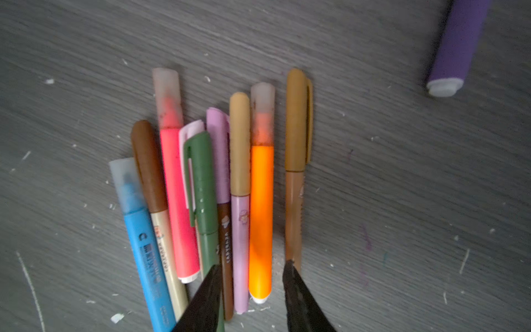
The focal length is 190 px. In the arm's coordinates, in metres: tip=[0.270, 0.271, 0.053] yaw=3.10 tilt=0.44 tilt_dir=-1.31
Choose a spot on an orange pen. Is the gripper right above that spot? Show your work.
Orange pen: at (262, 90)
Going straight down, the gripper lands at: (258, 247)
Offset right in the picture ≈ 0.003 m
Offset up in the picture ≈ 0.093 m
Picture right, in the arm's axes = (cos(yaw), sin(yaw)) = (cos(3.10), sin(3.10)) = (-0.999, 0.042)
Picture up, in the arm's axes = (-sin(yaw), cos(yaw)) = (-0.042, -0.999)
Move = offset right × picture right + offset up × picture up = 0.003 × (-0.999, 0.042) + 0.093 × (-0.042, -0.999) = (-0.007, -0.093) m
New position = tip + move = (0.270, 0.271) + (-0.007, -0.093) = (0.263, 0.178) m
Length of the move = √((-0.007)² + (-0.093)²) = 0.093 m
Lined up (within 0.02 m)? 0.093 ≥ 0.02, so no
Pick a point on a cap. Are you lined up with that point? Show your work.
Cap: at (126, 180)
Going straight down, the gripper lands at: (258, 247)
Offset right in the picture ≈ -0.090 m
Offset up in the picture ≈ 0.040 m
Picture right, in the arm's axes = (cos(yaw), sin(yaw)) = (cos(3.10), sin(3.10)) = (-0.999, 0.042)
Picture up, in the arm's axes = (-sin(yaw), cos(yaw)) = (-0.042, -0.999)
Move = offset right × picture right + offset up × picture up = -0.090 × (-0.999, 0.042) + 0.040 × (-0.042, -0.999) = (0.088, -0.044) m
New position = tip + move = (0.270, 0.271) + (0.088, -0.044) = (0.358, 0.227) m
Length of the move = √(0.088² + (-0.044)²) = 0.098 m
Lined up (within 0.02 m)? 0.098 ≥ 0.02, so no
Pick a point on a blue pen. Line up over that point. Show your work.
Blue pen: at (133, 205)
Going straight down, the gripper lands at: (258, 247)
Offset right in the picture ≈ -0.086 m
Offset up in the picture ≈ 0.023 m
Picture right, in the arm's axes = (cos(yaw), sin(yaw)) = (cos(3.10), sin(3.10)) = (-0.999, 0.042)
Picture up, in the arm's axes = (-sin(yaw), cos(yaw)) = (-0.042, -0.999)
Move = offset right × picture right + offset up × picture up = -0.086 × (-0.999, 0.042) + 0.023 × (-0.042, -0.999) = (0.085, -0.027) m
New position = tip + move = (0.270, 0.271) + (0.085, -0.027) = (0.355, 0.244) m
Length of the move = √(0.085² + (-0.027)²) = 0.089 m
Already lined up (within 0.02 m)? 0.089 ≥ 0.02, so no
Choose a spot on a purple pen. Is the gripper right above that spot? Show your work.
Purple pen: at (450, 67)
Going straight down, the gripper lands at: (258, 247)
Offset right in the picture ≈ 0.108 m
Offset up in the picture ≈ 0.102 m
Picture right, in the arm's axes = (cos(yaw), sin(yaw)) = (cos(3.10), sin(3.10)) = (-0.999, 0.042)
Picture up, in the arm's axes = (-sin(yaw), cos(yaw)) = (-0.042, -0.999)
Move = offset right × picture right + offset up × picture up = 0.108 × (-0.999, 0.042) + 0.102 × (-0.042, -0.999) = (-0.112, -0.097) m
New position = tip + move = (0.270, 0.271) + (-0.112, -0.097) = (0.158, 0.174) m
Length of the move = √((-0.112)² + (-0.097)²) = 0.148 m
Lined up (within 0.02 m)? 0.148 ≥ 0.02, so no
